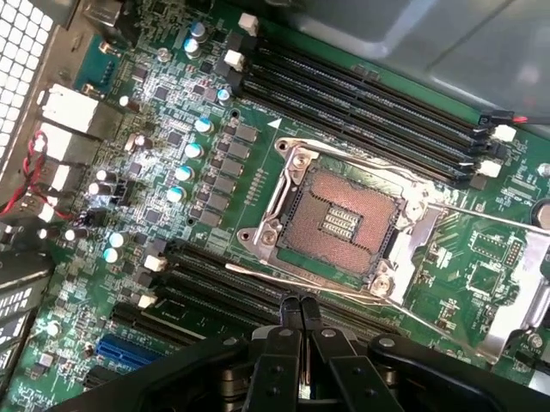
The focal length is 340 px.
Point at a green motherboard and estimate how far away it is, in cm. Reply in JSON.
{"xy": [470, 257], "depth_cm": 19.7}
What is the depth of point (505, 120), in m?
0.181
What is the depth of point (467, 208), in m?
0.195
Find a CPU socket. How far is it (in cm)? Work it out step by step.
Pixel: (346, 219)
Edges: (273, 191), (415, 250)
Size in pixels = √((415 - 273)² + (250 - 191)²) = 154 px
Physical size ≈ 8.5 cm
Depth = focal length · physical size / size in pixels = 340 · 8.5 / 154 = 18.8 cm
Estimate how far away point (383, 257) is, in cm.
19.3
